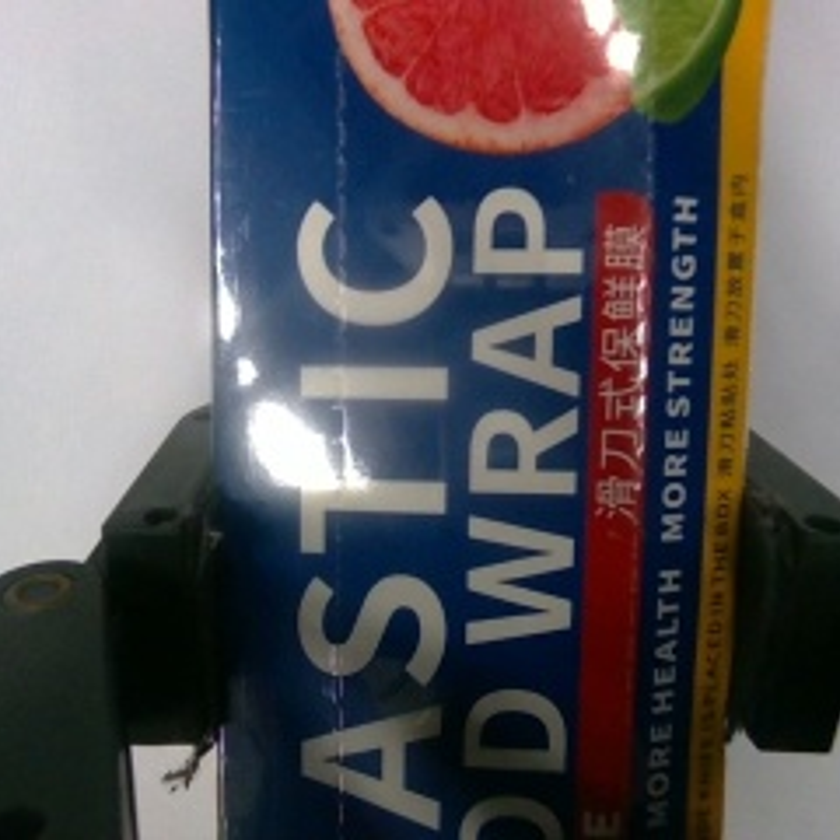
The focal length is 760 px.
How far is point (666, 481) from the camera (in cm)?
6.7
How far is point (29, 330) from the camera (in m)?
0.153
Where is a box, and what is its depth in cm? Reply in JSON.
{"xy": [484, 421], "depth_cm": 6.6}
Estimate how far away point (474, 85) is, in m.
0.063
